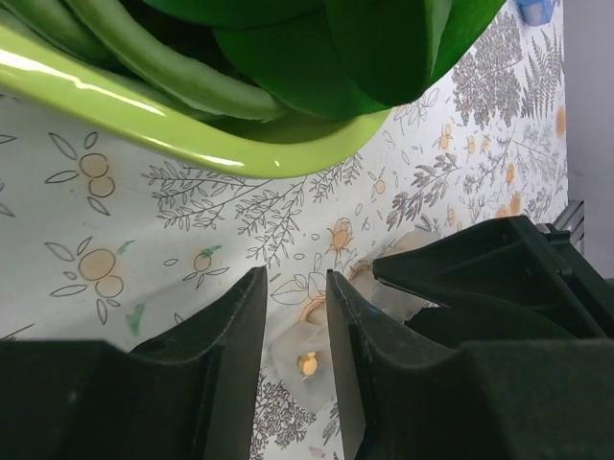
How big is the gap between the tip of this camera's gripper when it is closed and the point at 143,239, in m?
0.063

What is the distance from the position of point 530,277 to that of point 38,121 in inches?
8.50

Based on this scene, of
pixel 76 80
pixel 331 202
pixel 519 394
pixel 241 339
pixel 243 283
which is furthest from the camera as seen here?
pixel 331 202

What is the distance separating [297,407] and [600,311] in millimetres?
155

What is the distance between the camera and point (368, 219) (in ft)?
0.793

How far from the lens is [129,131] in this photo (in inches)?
2.71

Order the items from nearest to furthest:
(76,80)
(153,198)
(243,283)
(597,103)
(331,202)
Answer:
(76,80) < (243,283) < (153,198) < (331,202) < (597,103)

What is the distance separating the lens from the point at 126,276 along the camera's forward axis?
147 mm

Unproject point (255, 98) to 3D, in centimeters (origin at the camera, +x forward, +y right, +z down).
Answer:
(10.5, -1.2, -3.8)

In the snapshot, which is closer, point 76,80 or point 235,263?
point 76,80

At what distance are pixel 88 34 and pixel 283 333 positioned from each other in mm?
158

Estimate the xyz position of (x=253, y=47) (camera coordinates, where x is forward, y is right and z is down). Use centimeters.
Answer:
(10.2, -1.2, -5.1)

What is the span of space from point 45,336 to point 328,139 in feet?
0.389

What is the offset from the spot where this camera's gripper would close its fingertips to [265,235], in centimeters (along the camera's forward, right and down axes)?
(4.0, -1.6, -1.7)

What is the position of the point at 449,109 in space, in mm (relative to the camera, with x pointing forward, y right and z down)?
(297, 119, -98)

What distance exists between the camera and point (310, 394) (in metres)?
0.207

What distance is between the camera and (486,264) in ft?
0.638

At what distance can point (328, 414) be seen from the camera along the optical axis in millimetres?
232

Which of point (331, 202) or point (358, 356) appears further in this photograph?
point (331, 202)

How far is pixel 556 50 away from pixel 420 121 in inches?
12.69

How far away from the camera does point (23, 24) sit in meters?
0.085

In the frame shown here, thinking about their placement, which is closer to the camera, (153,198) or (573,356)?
(573,356)

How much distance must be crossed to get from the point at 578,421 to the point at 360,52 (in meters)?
0.081

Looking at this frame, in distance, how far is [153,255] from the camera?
0.502 ft

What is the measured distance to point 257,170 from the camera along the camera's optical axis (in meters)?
0.088

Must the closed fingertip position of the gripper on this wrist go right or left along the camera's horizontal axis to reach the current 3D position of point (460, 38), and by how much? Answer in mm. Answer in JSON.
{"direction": "right", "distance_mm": 48}

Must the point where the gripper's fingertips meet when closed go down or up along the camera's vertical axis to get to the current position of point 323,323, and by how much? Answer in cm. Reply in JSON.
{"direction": "down", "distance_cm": 3.2}
